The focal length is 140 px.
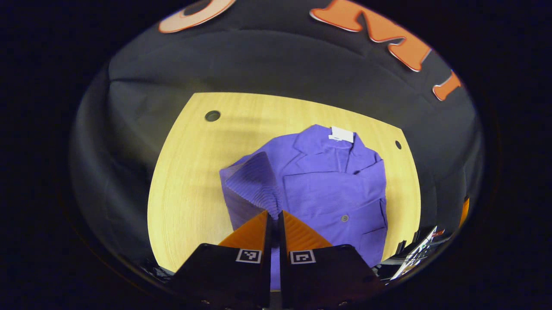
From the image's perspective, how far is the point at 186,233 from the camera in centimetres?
25.6

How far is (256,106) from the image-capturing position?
471 mm

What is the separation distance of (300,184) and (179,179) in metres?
0.339

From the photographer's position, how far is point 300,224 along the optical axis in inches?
4.33

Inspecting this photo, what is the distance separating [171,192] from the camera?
0.298 metres

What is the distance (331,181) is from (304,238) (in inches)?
12.22

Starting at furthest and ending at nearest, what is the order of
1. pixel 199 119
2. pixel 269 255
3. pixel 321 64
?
pixel 199 119 → pixel 321 64 → pixel 269 255

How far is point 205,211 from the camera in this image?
29.7cm

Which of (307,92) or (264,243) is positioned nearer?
(264,243)

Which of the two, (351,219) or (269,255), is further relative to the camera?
(351,219)

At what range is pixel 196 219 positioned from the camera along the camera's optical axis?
0.282 meters

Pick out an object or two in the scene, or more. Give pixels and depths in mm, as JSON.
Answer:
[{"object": "purple jacket", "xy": [327, 189], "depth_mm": 353}]

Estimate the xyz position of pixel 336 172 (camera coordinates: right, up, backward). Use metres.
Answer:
(0.182, -0.046, -0.378)

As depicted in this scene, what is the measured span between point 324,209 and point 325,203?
1.9 centimetres

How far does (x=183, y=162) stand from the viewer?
34.2 centimetres

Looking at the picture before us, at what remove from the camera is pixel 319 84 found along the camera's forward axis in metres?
0.408

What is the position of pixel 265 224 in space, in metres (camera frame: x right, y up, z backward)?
(-0.008, -0.066, -0.109)

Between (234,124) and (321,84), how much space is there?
34.6 cm
